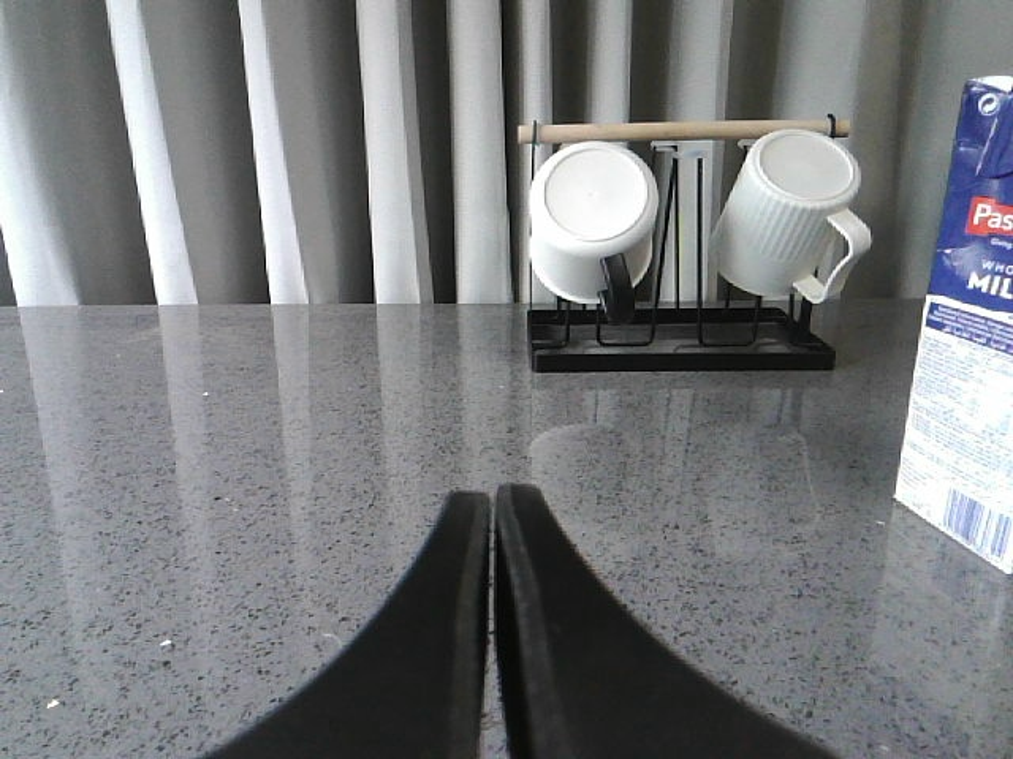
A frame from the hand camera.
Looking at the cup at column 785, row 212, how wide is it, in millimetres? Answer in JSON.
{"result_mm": 95}
